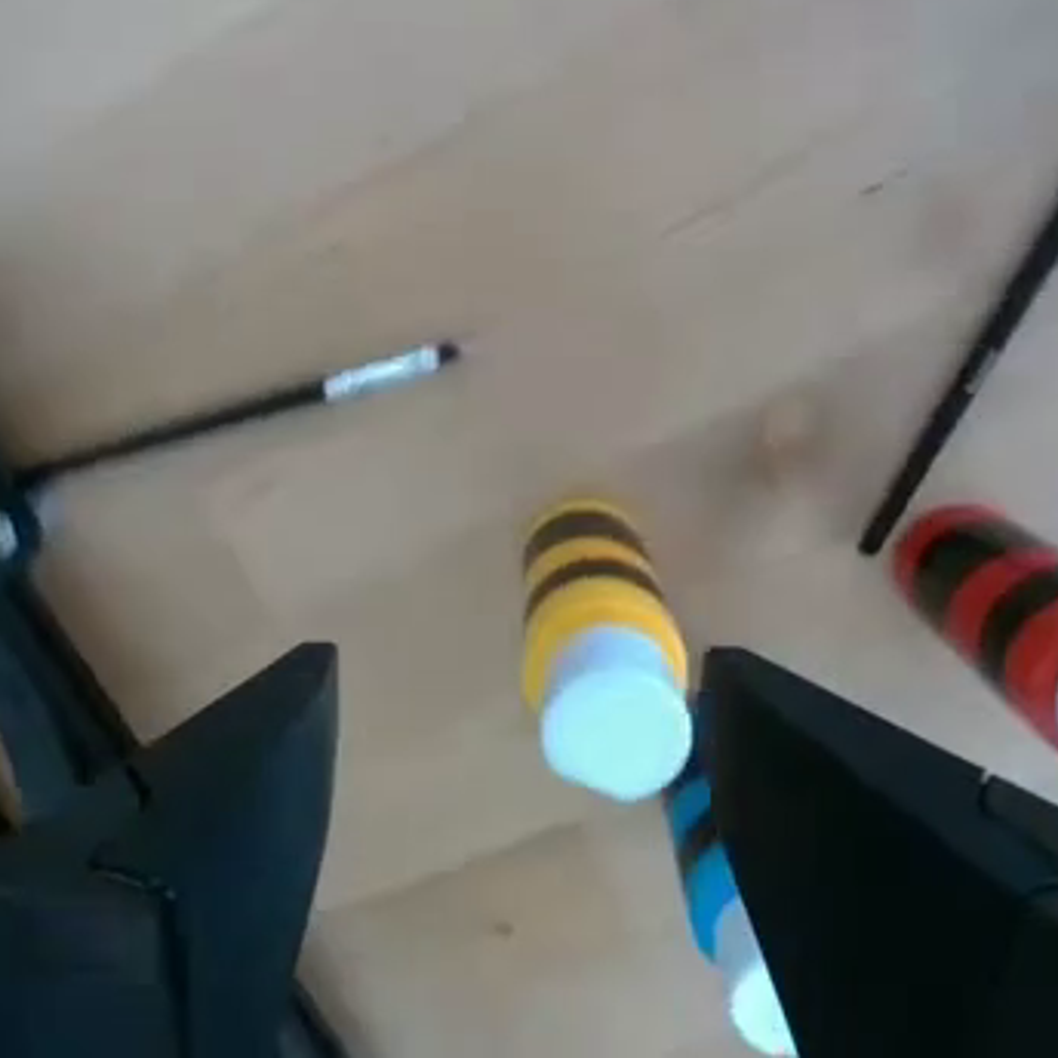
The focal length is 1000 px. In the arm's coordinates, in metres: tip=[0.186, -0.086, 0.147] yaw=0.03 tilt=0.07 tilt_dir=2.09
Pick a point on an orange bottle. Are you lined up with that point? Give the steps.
Orange bottle: pixel (601, 656)
Going straight down, the gripper lands at: (485, 415)
Error right in the image ≈ 0.020 m
Error up in the image ≈ -0.029 m
Image right, in the arm's axes = (cos(yaw), sin(yaw)) = (cos(0.03), sin(0.03)) = (1.000, 0.030)
Image up, in the arm's axes = (-sin(yaw), cos(yaw)) = (-0.030, 1.000)
Move = error right × image right + error up × image up = 0.020 × (1.000, 0.030) + (-0.029) × (-0.030, 1.000) = (0.021, -0.028) m
New position = tip + move = (0.186, -0.086) + (0.021, -0.028) = (0.207, -0.114) m
Distance to move = √(0.021² + (-0.028)²) = 0.035 m
Lined up (within 0.02 m)? 0.035 ≥ 0.02, so no
